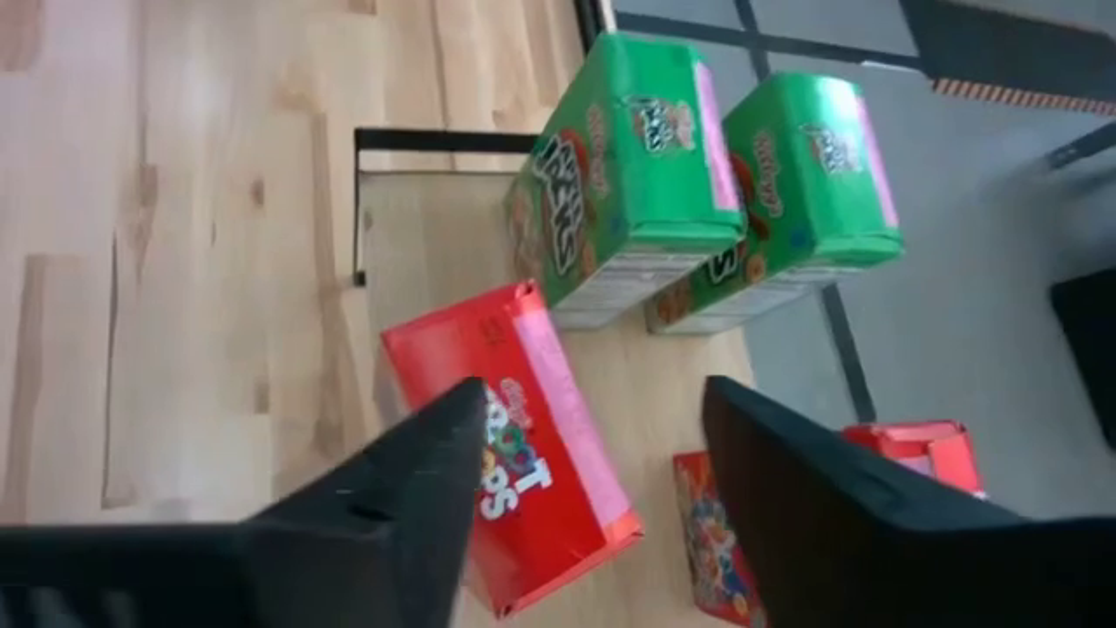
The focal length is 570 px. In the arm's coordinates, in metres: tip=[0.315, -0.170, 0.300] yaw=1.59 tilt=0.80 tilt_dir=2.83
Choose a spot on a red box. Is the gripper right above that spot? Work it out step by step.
Red box: at (530, 443)
Where the gripper would land: (557, 435)
Error right in the picture ≈ -0.006 m
Error up in the picture ≈ -0.002 m
Picture right, in the arm's axes = (cos(yaw), sin(yaw)) = (cos(1.59), sin(1.59)) = (-0.019, 1.000)
Picture up, in the arm's axes = (-sin(yaw), cos(yaw)) = (-1.000, -0.019)
Move = error right * picture right + error up * picture up = -0.006 * (-0.019, 1.000) + (-0.002) * (-1.000, -0.019) = (0.002, -0.006) m
Target = tip + move = (0.315, -0.170) + (0.002, -0.006) = (0.317, -0.176) m
Distance to move = sqrt(0.002^2 + (-0.006)^2) = 0.006 m
Lined up (within 0.02 m)? 0.006 < 0.02, so yes
